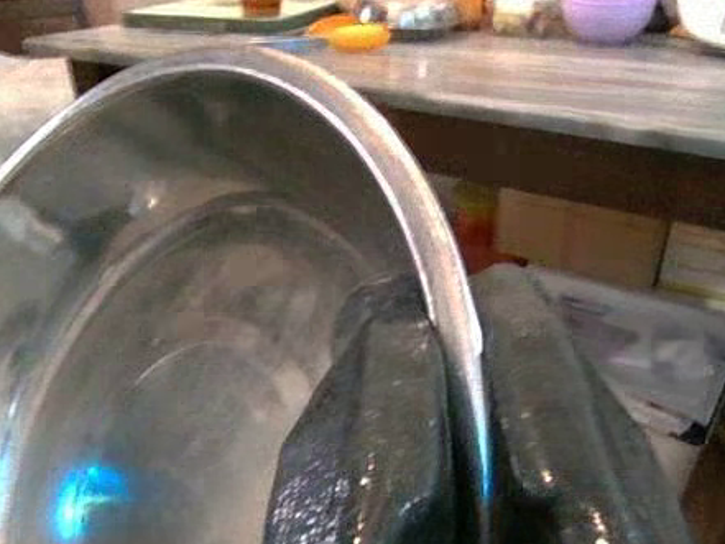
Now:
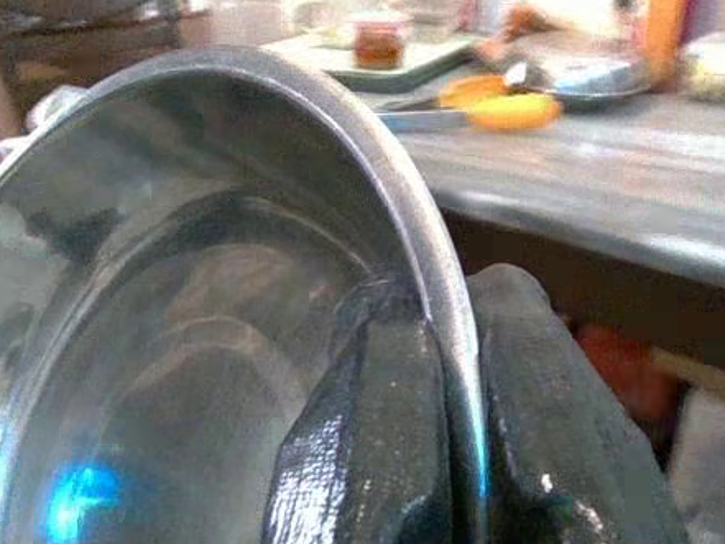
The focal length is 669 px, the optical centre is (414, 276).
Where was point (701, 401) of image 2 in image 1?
[531, 272]
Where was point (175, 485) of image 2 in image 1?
moved
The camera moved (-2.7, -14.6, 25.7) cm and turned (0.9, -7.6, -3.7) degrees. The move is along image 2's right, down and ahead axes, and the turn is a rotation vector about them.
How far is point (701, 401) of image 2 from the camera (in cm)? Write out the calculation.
Match in image 1: (531, 272)
Lens distortion: small
Corrected for the turn = (531, 272) rotated by (-0.9, 7.6, 3.7) degrees = (625, 293)
Parallax in y = 293 - 401 = -108 px
Pixels from centre = 293 - 276 = 17 px
Depth = (focal length * move down - pixels from centre * move ahead) / parallax = (669 * (-14.6) - 17 * 25.7) / (-108) = (-9767.4 - 436.9) / (-108) = -10204.3 / (-108) = 94.5 cm
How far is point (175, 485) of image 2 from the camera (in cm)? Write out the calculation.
Match in image 1: it moved, so can't triangulate
Estimated depth: about 15.2 cm
